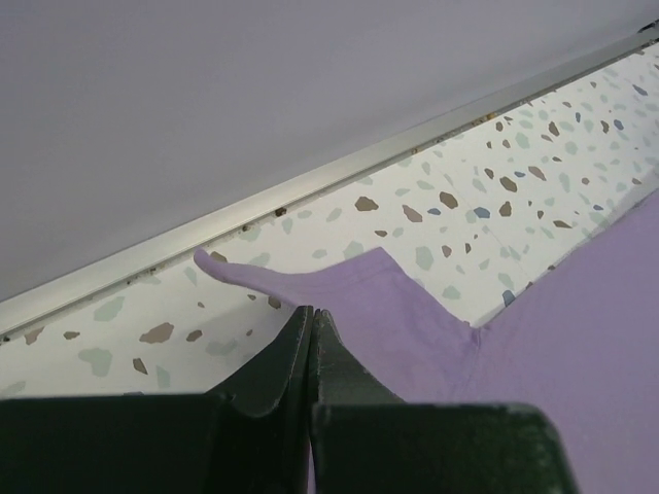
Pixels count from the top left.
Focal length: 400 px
The scene depth at point (593,388) is 0.30 metres.
From the viewpoint of this photo, point (408,44) is 0.29 metres away.
The distance from point (408,44) to point (312,323) is 0.25 metres.
Point (615,93) has a depth from the camera of 0.49 metres.
